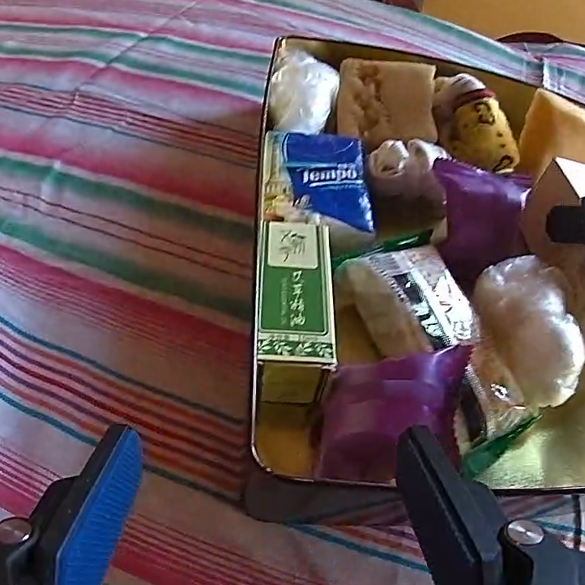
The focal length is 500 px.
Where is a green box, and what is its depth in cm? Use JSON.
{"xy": [298, 323], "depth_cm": 18.1}
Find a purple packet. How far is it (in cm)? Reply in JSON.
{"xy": [374, 400], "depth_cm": 15.6}
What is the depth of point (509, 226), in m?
0.22
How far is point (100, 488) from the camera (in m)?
0.09
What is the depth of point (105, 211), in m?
0.25
